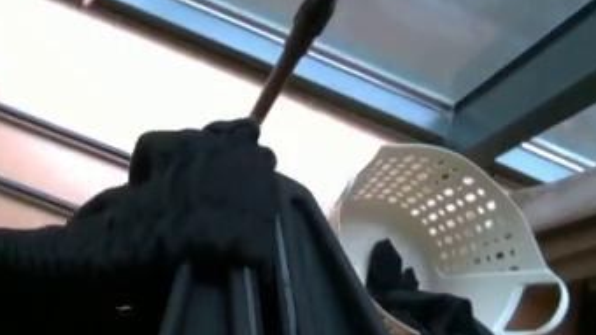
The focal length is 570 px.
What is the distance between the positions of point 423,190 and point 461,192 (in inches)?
3.54

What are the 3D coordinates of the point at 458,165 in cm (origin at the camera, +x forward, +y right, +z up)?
(121.9, 32.1, 0.0)

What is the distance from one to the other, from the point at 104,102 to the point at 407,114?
0.77 m

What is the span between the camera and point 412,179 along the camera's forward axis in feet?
4.28

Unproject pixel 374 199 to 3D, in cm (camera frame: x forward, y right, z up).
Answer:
(137.9, 17.4, -7.8)

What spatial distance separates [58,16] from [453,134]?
1036mm

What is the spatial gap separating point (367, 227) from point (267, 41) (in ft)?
1.76

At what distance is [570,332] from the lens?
5.183 ft

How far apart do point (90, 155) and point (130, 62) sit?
0.27m

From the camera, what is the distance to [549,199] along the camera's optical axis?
1335 millimetres

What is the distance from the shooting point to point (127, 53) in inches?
54.63

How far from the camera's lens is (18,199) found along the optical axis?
3.878 ft

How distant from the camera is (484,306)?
120.9 cm

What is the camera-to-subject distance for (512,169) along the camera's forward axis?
5.250 ft

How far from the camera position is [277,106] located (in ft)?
4.88

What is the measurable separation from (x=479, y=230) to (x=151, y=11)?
0.93 meters

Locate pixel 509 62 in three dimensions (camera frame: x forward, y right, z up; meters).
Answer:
(1.362, 0.461, 0.229)

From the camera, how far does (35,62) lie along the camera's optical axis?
1.30 metres
